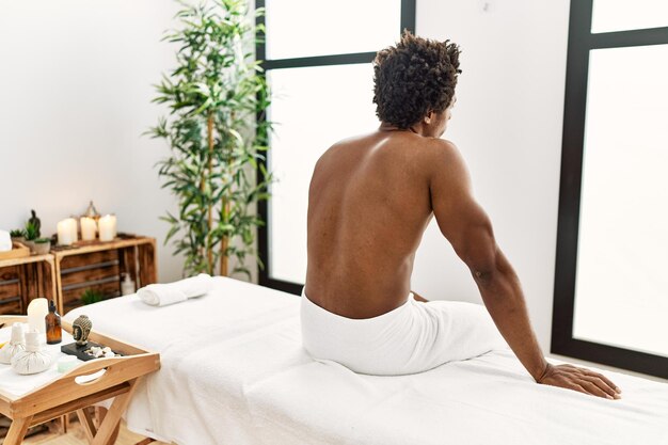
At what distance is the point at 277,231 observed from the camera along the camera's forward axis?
3.50m

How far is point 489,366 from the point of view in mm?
1526

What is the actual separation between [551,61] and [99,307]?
201 cm

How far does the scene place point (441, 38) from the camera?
254cm

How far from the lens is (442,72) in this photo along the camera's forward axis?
1.50 m

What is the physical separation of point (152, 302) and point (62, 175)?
107 cm

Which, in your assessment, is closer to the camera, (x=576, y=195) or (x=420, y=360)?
(x=420, y=360)

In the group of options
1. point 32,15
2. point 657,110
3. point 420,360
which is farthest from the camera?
point 32,15

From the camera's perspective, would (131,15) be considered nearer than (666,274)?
No

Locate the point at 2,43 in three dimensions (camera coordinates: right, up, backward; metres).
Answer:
(-1.47, 0.80, -2.48)

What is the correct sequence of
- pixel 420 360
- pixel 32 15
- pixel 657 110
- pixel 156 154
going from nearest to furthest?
pixel 420 360 < pixel 657 110 < pixel 32 15 < pixel 156 154

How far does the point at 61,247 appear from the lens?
2.57 meters

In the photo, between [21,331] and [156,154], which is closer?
[21,331]

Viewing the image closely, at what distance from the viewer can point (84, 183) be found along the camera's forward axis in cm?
284

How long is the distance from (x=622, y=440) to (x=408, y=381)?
1.65 ft

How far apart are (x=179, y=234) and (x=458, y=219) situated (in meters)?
2.32

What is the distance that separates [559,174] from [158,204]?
7.01ft

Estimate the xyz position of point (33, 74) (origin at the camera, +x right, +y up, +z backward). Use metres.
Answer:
(-1.39, 0.69, -2.59)

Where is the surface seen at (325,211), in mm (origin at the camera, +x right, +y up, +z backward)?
(-22, 29, -1530)

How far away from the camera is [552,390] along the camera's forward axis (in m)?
1.37

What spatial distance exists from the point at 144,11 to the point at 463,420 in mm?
2729

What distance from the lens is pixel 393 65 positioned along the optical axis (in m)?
1.53

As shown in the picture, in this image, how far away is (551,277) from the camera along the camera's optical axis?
2385 mm
